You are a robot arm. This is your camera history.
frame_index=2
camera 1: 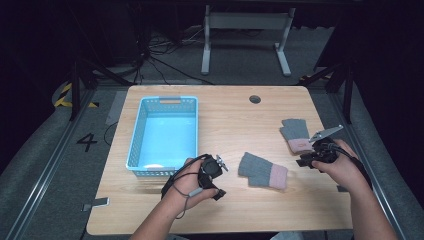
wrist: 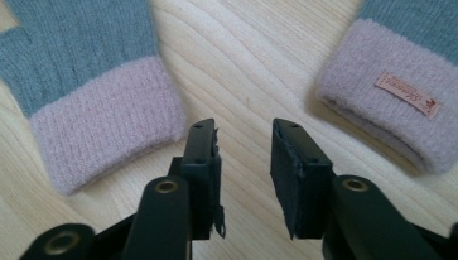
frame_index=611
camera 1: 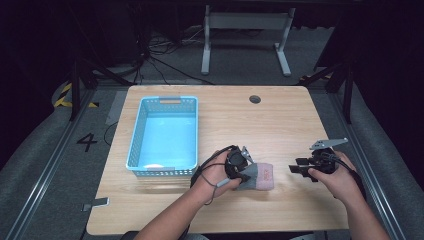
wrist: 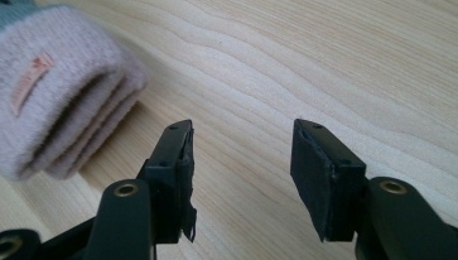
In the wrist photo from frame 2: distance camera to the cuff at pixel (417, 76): 14.3 cm
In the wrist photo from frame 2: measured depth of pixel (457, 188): 15.0 cm
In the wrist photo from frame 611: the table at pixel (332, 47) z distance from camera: 17.4 cm
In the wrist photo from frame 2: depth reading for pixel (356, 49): 15.4 cm
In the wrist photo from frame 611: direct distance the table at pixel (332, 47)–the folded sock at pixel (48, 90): 16.0 cm
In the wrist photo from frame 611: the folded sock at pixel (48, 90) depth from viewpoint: 11.8 cm
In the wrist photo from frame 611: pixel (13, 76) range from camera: 12.1 cm
